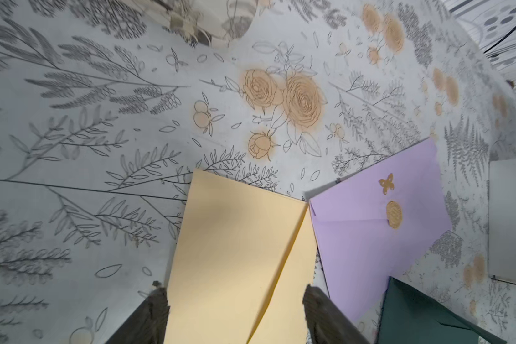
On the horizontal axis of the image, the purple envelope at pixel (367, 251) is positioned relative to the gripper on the right.
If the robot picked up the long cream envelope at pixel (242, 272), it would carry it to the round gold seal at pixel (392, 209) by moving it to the right in the frame.
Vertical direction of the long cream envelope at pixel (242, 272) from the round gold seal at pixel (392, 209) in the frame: down
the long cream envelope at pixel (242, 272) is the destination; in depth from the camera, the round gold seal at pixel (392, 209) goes closer
